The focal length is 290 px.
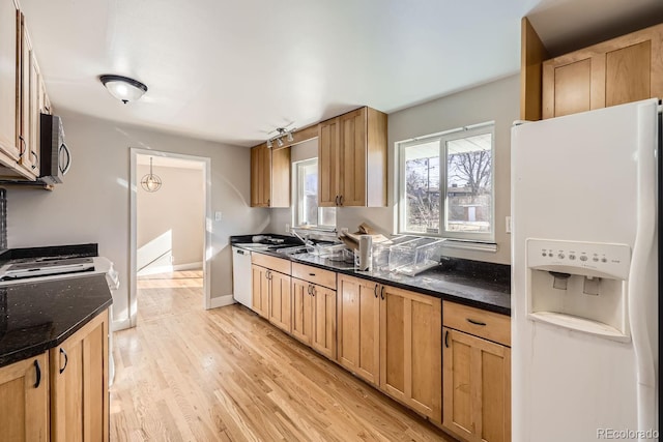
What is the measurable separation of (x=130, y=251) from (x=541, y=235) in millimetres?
3783

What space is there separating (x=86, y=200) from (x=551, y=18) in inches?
160

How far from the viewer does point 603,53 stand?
1310 millimetres

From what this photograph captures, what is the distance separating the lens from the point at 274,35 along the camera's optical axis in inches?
61.4

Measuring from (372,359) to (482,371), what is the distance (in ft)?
2.63

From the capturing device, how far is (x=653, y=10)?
51.9 inches

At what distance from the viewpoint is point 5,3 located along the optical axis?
1112mm

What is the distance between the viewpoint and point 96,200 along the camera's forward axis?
310cm

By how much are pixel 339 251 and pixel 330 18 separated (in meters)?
1.99

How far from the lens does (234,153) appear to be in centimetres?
415

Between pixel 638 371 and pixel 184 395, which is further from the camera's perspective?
pixel 184 395

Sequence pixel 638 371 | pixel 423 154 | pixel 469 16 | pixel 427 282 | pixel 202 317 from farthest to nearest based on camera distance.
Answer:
1. pixel 202 317
2. pixel 423 154
3. pixel 427 282
4. pixel 469 16
5. pixel 638 371

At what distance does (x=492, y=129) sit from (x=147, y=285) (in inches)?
226

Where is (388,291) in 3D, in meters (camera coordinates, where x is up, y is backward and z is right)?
(-0.49, -1.99, 0.40)

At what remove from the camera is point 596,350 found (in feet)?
3.47

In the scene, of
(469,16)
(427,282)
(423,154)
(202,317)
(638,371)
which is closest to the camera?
(638,371)

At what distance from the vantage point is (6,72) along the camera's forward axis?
1.16 metres

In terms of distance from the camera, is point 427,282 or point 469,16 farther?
point 427,282

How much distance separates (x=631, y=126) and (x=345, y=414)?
2.08 metres

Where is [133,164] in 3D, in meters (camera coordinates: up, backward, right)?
(0.65, -3.32, -2.28)

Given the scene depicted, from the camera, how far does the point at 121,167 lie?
10.7 ft

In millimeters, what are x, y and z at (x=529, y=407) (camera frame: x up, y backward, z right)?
(-786, -1220, 836)

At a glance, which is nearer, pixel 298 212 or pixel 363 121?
pixel 363 121
